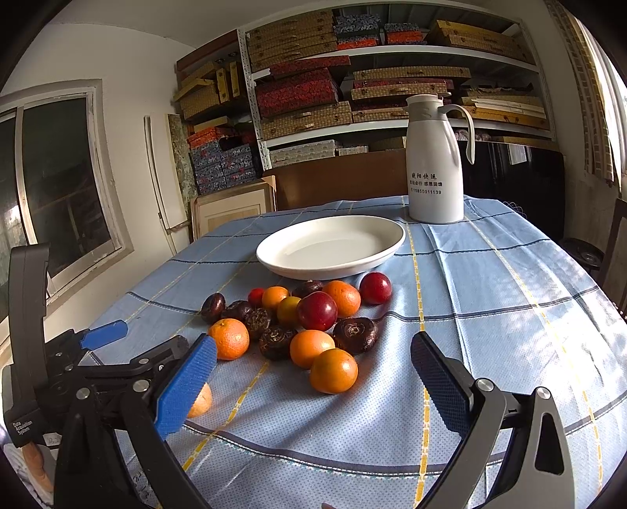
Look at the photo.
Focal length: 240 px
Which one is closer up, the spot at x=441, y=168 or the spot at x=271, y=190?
the spot at x=441, y=168

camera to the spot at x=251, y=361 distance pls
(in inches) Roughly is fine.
9 inches

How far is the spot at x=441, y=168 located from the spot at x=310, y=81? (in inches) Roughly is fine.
39 inches

